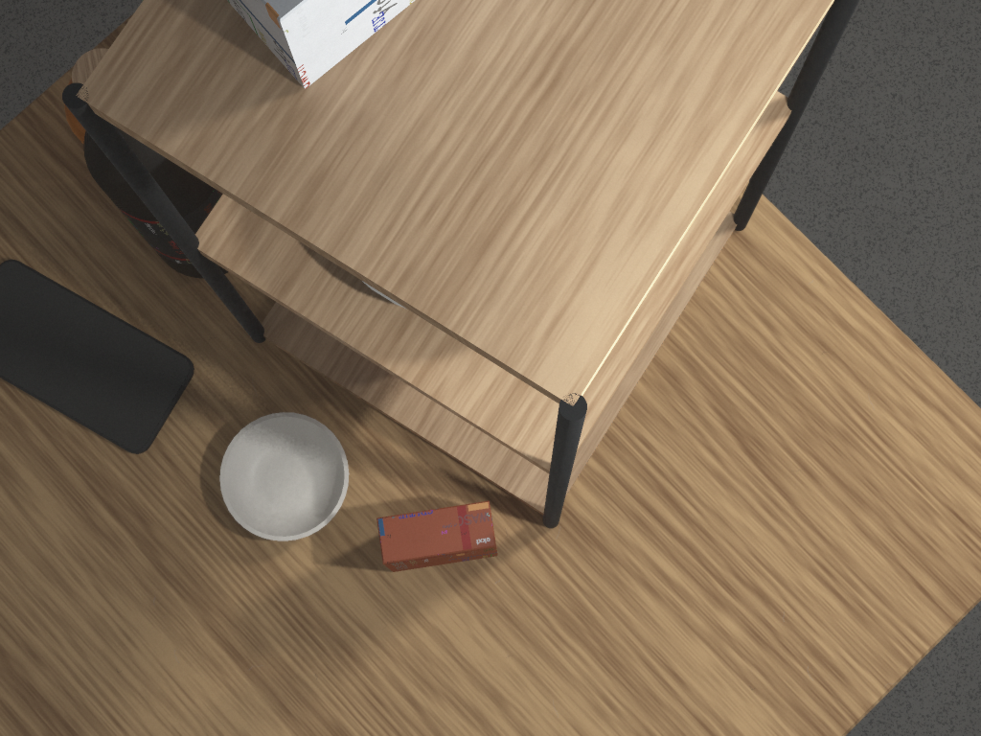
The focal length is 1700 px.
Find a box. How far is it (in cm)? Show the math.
Pixel: (437, 537)
Endpoints: (381, 545), (492, 528)
Apparent size = √((492 − 381)² + (545 − 528)²) = 112 px
Real size ≈ 7.0 cm
Distance from the camera = focal length × real size / apparent size = 1700 × 7.0 / 112 = 106.2 cm
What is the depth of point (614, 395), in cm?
114.4
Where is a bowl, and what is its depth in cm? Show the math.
Pixel: (284, 476)
Endpoints: (238, 522), (330, 431)
Apparent size = √((330 − 238)² + (522 − 431)²) = 129 px
Real size ≈ 8.6 cm
Distance from the camera = focal length × real size / apparent size = 1700 × 8.6 / 129 = 113.3 cm
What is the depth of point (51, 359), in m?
1.161
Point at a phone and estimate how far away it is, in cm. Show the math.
Pixel: (86, 359)
Endpoints: (48, 405), (103, 309)
Apparent size = √((103 − 48)² + (405 − 309)²) = 111 px
Real size ≈ 7.5 cm
Distance from the camera = focal length × real size / apparent size = 1700 × 7.5 / 111 = 114.9 cm
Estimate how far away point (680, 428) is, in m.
1.153
